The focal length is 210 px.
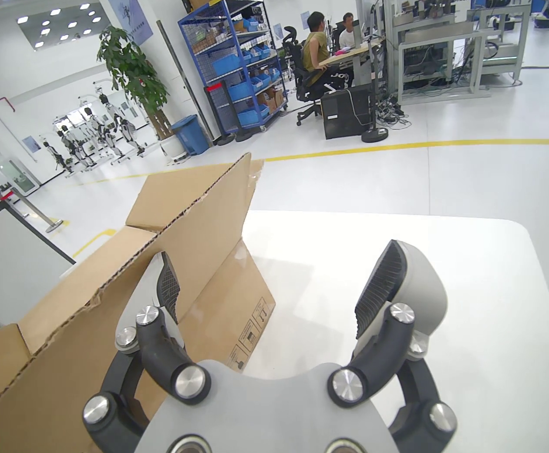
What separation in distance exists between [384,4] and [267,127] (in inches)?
85.08

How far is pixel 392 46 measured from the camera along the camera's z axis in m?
2.499

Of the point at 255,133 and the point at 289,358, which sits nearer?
the point at 289,358

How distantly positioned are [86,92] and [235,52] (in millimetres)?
4409

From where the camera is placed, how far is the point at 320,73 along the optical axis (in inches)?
105.16

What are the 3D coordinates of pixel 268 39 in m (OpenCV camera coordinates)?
(-0.112, -3.249, 3.513)

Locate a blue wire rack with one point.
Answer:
(231,67)

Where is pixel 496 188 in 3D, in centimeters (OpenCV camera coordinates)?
(130.5, -22.2, 118.0)

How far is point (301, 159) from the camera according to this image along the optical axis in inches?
88.18

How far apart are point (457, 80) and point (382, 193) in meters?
2.510

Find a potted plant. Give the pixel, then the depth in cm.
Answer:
(127, 62), 266.8 cm

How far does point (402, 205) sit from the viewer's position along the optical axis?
1.319 meters

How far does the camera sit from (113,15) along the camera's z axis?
2.635 metres

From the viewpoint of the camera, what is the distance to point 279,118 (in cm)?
364.4

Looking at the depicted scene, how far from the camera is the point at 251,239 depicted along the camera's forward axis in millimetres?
506

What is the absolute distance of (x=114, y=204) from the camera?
2755 mm

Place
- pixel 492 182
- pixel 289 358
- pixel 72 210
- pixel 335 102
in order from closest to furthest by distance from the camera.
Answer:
pixel 289 358
pixel 492 182
pixel 335 102
pixel 72 210

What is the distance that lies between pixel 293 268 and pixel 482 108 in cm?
273.2

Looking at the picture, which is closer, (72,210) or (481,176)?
(481,176)
